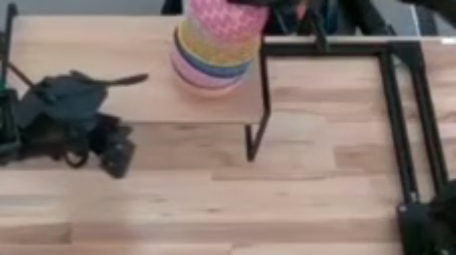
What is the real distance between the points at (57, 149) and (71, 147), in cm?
2.4
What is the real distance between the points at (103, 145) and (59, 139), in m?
0.060
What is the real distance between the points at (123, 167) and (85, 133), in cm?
7.2
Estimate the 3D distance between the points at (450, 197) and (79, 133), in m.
0.526
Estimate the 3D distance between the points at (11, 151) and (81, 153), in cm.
13.6
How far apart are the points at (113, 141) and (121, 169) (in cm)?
4.0
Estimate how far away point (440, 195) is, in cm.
90.5
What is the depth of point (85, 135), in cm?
87.7
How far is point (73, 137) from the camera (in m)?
0.861
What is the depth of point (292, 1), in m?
0.827
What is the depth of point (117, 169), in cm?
85.4
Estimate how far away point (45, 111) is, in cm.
76.1
